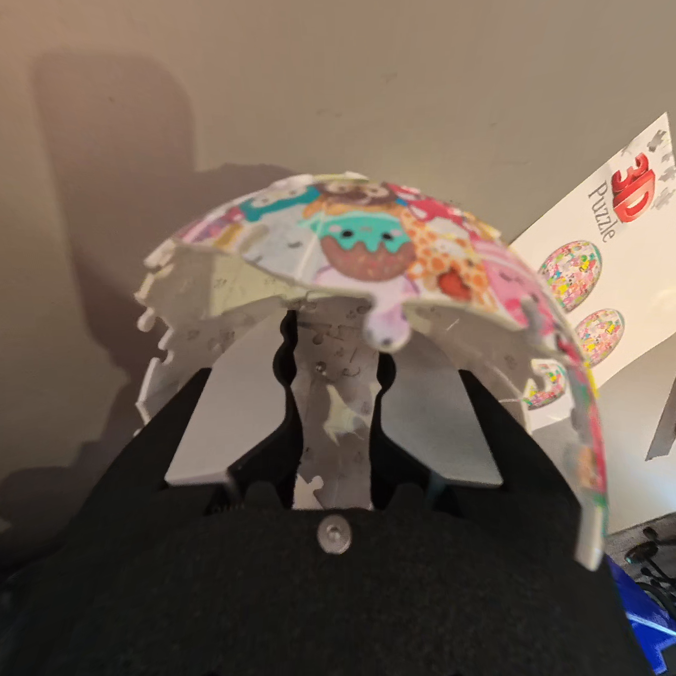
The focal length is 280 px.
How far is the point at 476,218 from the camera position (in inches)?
5.69

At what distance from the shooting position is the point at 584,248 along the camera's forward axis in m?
0.162

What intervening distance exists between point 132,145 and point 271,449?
0.416 feet

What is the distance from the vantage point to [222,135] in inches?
4.46

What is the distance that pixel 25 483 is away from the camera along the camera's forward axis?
0.171 m

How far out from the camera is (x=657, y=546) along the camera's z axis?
2.038 m

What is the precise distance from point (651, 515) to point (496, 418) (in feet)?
1.511

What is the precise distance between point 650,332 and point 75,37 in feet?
1.114

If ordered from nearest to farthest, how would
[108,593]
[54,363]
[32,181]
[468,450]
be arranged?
[108,593]
[468,450]
[32,181]
[54,363]

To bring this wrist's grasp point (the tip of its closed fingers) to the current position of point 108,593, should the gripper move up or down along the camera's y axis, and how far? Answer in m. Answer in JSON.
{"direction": "down", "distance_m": 0.049}

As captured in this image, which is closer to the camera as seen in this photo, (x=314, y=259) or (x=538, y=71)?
(x=314, y=259)

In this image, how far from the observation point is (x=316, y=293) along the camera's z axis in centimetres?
13.5

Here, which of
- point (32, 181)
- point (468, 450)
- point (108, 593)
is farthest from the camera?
point (32, 181)

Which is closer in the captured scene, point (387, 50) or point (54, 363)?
point (387, 50)

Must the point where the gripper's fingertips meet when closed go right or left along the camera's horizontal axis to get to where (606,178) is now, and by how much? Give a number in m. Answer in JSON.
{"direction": "right", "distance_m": 0.138}

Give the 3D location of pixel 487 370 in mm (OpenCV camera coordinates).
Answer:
(56, 12, 107)

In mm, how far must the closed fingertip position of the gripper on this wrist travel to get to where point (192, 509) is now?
102

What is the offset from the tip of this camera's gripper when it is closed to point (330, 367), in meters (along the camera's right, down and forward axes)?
(-0.004, 0.027, 0.015)

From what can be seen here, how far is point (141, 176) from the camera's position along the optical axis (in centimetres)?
11.5

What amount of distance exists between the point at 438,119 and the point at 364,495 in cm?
17.5

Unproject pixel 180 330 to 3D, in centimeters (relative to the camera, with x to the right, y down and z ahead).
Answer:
(-5.2, -0.3, 9.4)

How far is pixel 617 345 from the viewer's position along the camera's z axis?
0.201m

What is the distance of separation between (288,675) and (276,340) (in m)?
0.081

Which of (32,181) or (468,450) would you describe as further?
(32,181)

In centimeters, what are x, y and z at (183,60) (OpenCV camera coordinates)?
(-5.5, -10.0, 10.2)

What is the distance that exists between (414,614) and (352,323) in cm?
11.6

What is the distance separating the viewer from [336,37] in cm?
10.6
